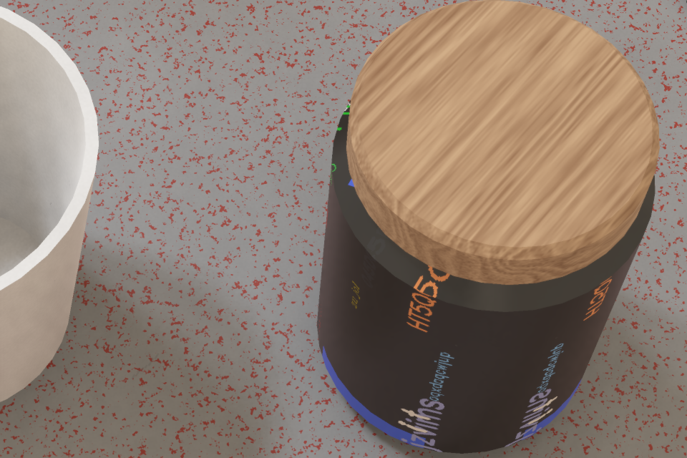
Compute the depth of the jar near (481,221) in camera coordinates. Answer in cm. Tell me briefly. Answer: In this image, the depth of the jar near (481,221) is roughly 34.6 centimeters.
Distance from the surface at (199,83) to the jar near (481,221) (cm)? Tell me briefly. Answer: The estimated distance from the surface at (199,83) to the jar near (481,221) is 16.7 centimeters.
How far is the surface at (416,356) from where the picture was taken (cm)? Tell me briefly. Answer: The z-distance from the camera to the surface at (416,356) is 38.6 centimeters.
